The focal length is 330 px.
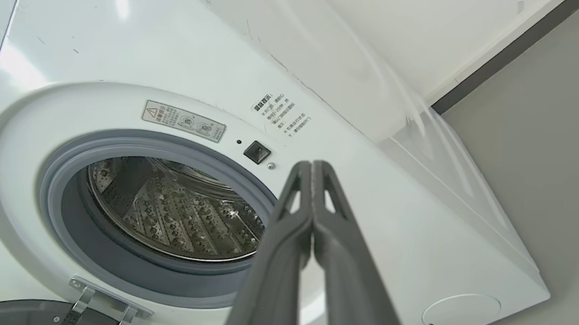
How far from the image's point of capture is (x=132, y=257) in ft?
1.913

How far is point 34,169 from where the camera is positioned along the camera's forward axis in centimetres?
41.4

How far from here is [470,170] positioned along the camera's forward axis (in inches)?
24.77

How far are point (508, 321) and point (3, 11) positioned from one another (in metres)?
0.735

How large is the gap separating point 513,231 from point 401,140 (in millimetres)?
336

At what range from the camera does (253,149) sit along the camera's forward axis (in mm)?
362

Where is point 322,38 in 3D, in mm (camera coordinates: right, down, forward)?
(47, -176, 461)

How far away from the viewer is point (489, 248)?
1.312 feet

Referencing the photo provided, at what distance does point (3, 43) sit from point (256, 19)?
230mm

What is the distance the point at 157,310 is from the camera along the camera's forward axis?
0.590m

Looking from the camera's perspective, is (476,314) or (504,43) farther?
(504,43)

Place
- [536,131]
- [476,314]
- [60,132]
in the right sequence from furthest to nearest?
[536,131]
[476,314]
[60,132]

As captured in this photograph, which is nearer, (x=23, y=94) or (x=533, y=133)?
(x=23, y=94)

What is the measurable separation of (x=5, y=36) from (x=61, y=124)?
3.95 inches

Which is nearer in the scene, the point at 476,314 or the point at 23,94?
the point at 23,94

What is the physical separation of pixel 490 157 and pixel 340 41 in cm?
44.6

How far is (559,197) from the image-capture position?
21.33 inches

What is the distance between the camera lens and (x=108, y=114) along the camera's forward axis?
13.92 inches

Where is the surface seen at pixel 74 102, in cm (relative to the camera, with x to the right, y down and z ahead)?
(-22.1, -6.2, 34.7)

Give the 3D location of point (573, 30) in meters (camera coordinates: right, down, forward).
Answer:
(0.659, -0.307, 0.703)

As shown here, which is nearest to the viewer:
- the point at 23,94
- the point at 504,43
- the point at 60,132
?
the point at 23,94

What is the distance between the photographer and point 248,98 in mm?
304

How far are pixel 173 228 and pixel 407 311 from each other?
0.552 meters
